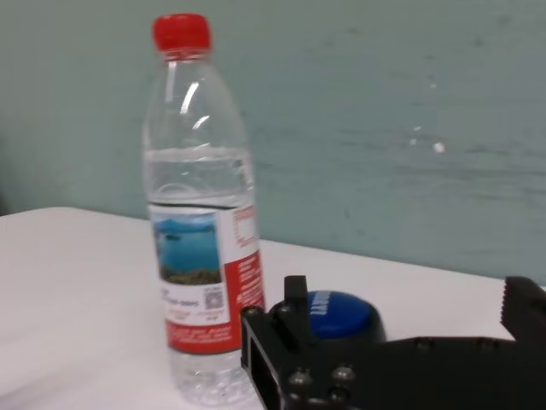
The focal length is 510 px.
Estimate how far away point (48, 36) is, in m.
0.873
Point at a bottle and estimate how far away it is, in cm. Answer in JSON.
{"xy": [198, 166], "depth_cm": 27.8}
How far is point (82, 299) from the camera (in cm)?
49.8
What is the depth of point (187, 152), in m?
0.277
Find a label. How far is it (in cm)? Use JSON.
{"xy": [206, 245], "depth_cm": 28.3}
